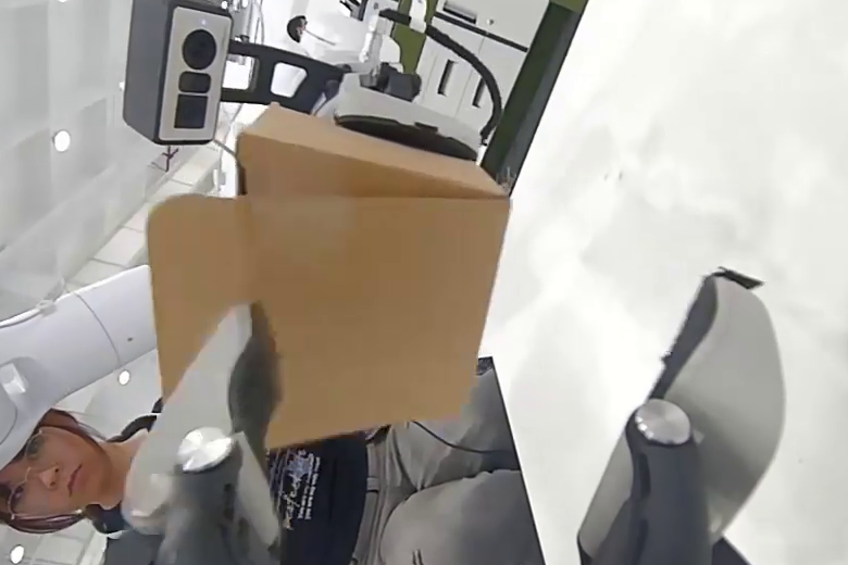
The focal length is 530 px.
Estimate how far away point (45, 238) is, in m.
4.71
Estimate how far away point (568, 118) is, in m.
0.53
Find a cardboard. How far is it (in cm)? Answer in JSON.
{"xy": [370, 247], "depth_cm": 15.7}
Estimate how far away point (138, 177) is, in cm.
578.4
